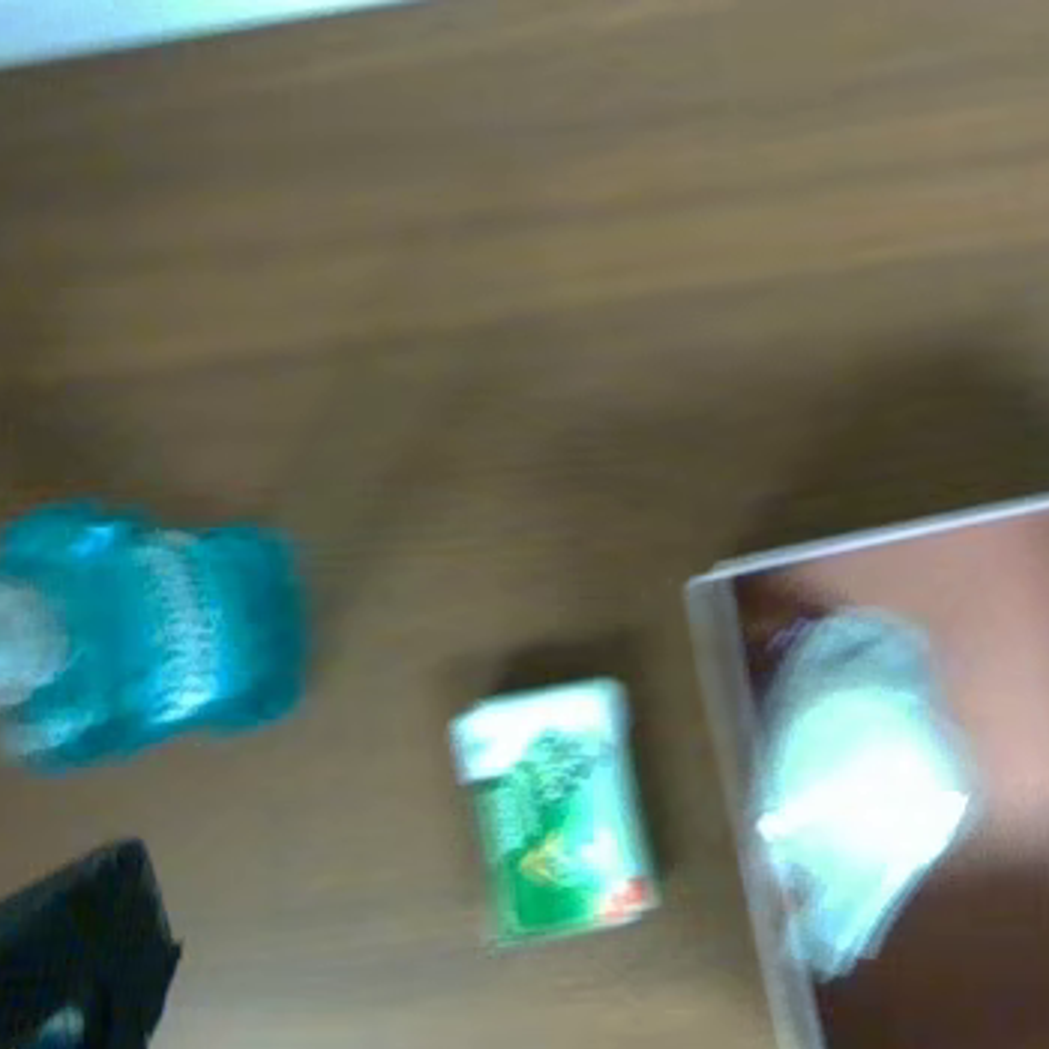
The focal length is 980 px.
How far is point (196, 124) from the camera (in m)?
0.43
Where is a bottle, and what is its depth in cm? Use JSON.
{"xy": [118, 639], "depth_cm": 29.1}
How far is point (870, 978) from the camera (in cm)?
37.3
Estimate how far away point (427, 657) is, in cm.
40.0
